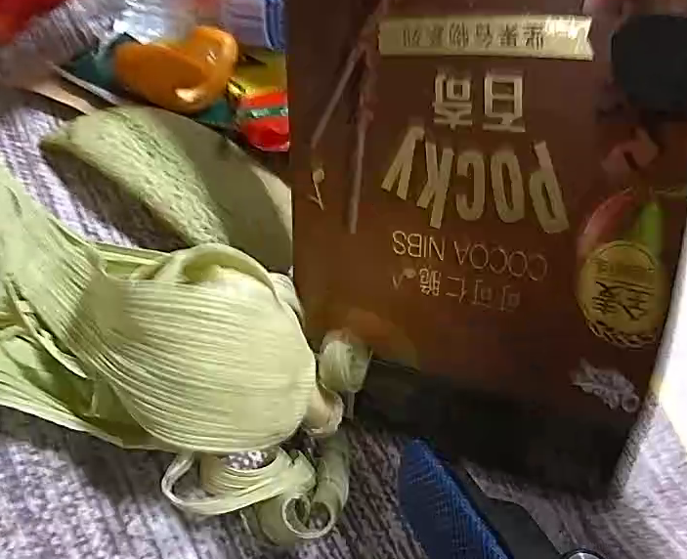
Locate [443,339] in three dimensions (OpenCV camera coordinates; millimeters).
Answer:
(23, 13, 136)

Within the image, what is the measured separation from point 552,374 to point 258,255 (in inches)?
3.76

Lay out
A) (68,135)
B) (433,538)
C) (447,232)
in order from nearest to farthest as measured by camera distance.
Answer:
(433,538) < (447,232) < (68,135)

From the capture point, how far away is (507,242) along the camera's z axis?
125mm

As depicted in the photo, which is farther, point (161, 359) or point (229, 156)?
point (229, 156)

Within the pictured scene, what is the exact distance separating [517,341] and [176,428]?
74 mm

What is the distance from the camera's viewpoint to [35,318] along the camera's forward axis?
11.5 centimetres

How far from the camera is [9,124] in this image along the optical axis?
0.186m

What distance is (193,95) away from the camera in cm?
20.6

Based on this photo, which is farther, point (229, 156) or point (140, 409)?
point (229, 156)

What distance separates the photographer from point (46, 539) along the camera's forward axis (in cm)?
12.4

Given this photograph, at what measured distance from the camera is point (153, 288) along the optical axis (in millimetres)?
112

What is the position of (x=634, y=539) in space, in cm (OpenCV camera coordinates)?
(11.4, 9.1, 18.9)

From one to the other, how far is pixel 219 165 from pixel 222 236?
2.5cm

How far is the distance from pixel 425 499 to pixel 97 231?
0.127 m

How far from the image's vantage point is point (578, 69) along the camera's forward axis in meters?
0.109

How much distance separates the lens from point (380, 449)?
0.561ft

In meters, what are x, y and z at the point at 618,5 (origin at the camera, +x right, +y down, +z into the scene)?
(0.057, -0.051, 0.101)

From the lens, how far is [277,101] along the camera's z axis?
223 millimetres

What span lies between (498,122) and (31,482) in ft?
0.449

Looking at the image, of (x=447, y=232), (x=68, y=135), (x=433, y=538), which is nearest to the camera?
(x=433, y=538)

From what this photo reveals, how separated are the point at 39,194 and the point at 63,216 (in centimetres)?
1.3

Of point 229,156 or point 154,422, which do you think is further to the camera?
point 229,156
